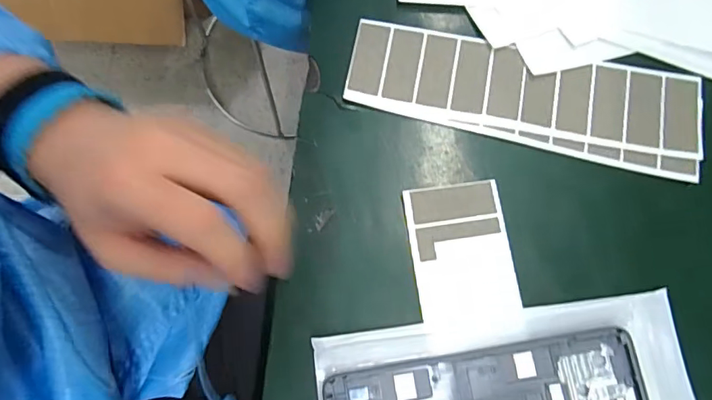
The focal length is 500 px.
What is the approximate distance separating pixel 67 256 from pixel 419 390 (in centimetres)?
25.2

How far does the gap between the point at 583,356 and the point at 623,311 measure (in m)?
0.03

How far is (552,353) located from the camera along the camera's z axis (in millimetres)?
272

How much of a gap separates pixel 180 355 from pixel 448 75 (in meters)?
0.27

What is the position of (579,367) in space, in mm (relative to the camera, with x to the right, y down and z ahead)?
(121, 91, 272)

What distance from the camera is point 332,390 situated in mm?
264

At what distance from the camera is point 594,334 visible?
27.2cm

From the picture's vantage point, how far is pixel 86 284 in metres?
0.35

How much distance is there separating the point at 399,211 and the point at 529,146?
9.1 cm

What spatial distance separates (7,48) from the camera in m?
0.28

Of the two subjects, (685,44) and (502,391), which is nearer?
(502,391)

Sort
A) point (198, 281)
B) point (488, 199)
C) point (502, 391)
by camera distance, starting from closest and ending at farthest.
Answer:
point (198, 281) < point (502, 391) < point (488, 199)

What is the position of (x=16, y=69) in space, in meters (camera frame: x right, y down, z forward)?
(-0.182, -0.070, 0.269)

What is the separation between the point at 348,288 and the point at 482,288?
0.08 metres

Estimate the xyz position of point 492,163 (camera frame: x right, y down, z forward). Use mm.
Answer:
(84, -23, 307)

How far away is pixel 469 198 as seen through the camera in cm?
30.0

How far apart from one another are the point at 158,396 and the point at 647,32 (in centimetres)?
41.4

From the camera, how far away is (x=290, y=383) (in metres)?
0.28

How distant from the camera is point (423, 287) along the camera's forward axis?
28.4 centimetres

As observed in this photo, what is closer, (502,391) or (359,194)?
(502,391)

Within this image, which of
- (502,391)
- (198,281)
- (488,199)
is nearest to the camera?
(198,281)

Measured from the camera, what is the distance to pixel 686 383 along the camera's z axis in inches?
10.94
